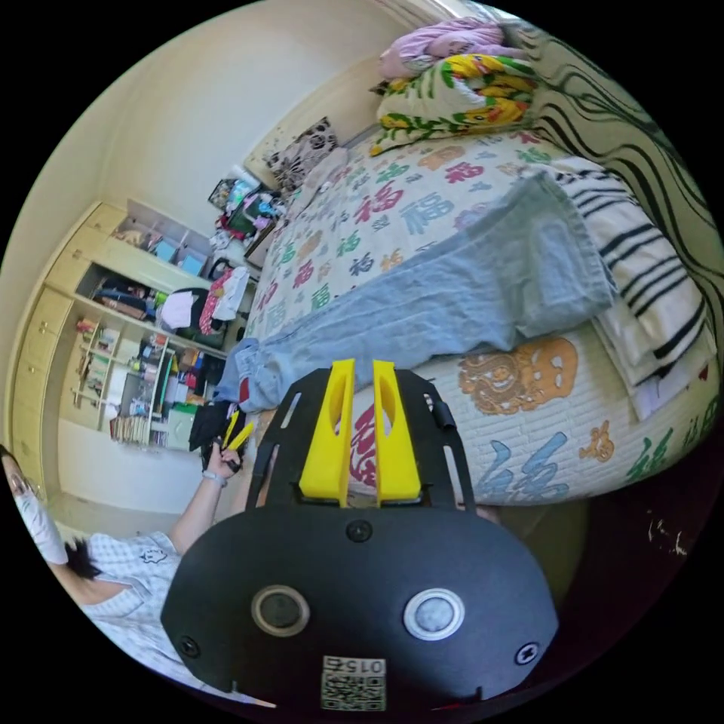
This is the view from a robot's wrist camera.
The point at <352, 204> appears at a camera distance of 72.0cm.
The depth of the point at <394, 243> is 48.9cm.
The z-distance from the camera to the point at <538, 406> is 23.5cm.
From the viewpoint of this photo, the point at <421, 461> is 6.8cm away.
